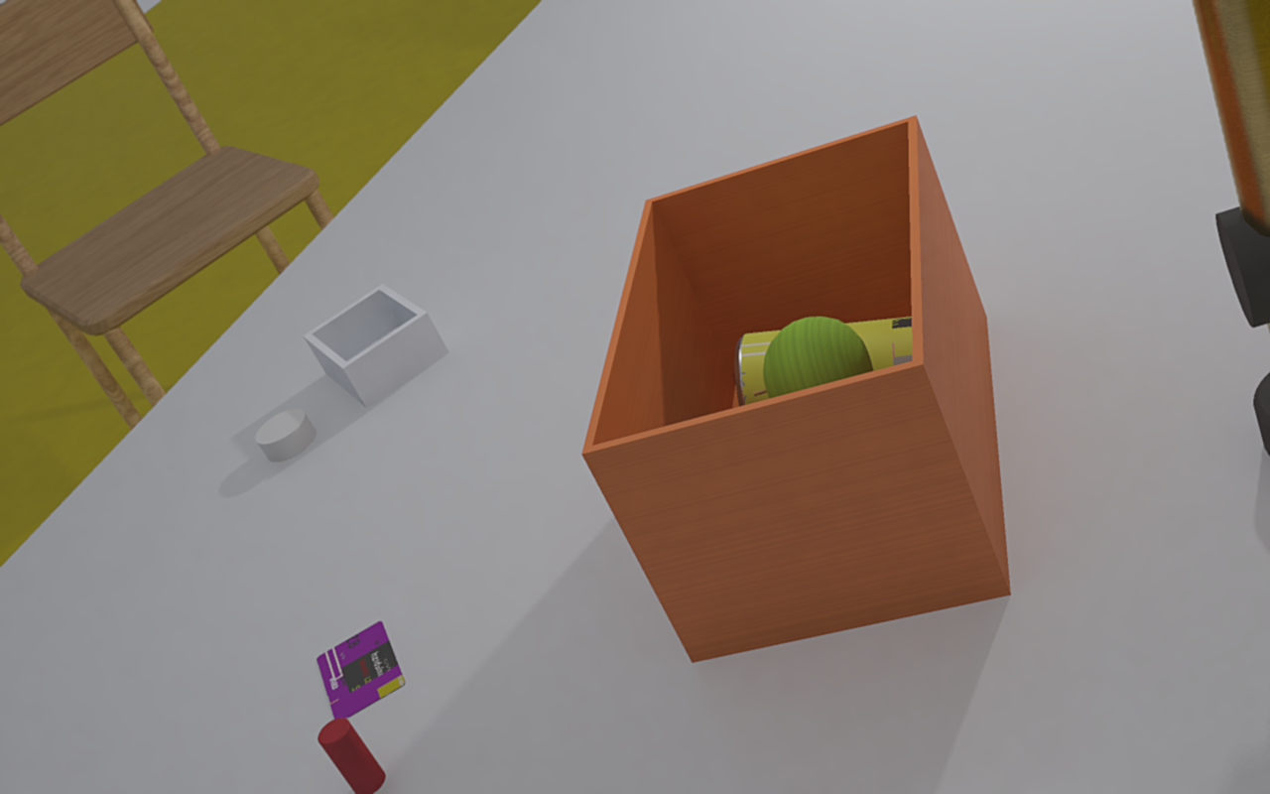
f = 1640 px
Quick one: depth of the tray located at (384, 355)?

Roughly 1.466 metres.

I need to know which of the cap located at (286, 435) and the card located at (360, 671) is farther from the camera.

The cap.

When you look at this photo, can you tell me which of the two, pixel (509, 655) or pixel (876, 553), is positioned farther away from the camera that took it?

Pixel (509, 655).

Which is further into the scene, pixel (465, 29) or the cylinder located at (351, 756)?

Pixel (465, 29).

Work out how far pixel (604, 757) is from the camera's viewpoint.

Roughly 0.979 metres.

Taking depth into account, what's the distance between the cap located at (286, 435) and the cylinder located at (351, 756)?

Roughly 0.483 metres.

